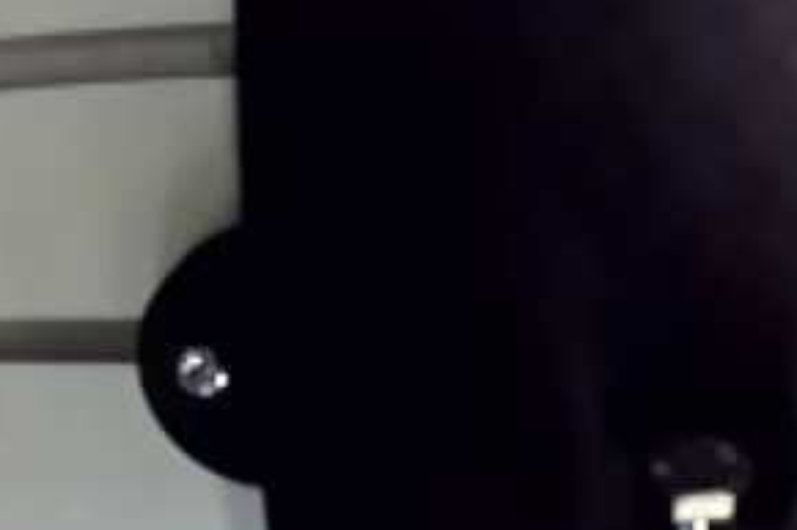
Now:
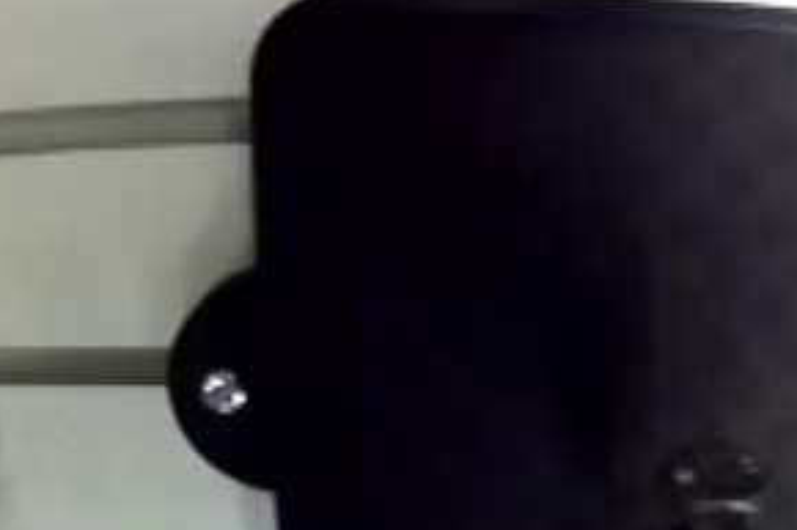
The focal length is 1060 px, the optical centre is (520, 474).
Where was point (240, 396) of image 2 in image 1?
[222, 378]
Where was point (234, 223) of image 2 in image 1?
[216, 173]
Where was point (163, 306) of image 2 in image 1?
[133, 271]
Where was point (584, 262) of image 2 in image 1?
[633, 222]
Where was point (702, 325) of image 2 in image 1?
[769, 299]
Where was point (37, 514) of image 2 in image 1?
out of view
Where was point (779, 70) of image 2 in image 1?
out of view
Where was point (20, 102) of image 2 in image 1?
out of view
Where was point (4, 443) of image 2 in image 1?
out of view
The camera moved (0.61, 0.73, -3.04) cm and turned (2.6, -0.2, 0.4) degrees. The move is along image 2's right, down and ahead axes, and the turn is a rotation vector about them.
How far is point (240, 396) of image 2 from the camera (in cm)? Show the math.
In image 1: (222, 378)
Lens distortion: too large to triangulate
Depth ≈ 19.7 cm
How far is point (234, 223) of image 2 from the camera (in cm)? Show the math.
In image 1: (216, 173)
Lens distortion: too large to triangulate
Depth ≈ 19.0 cm
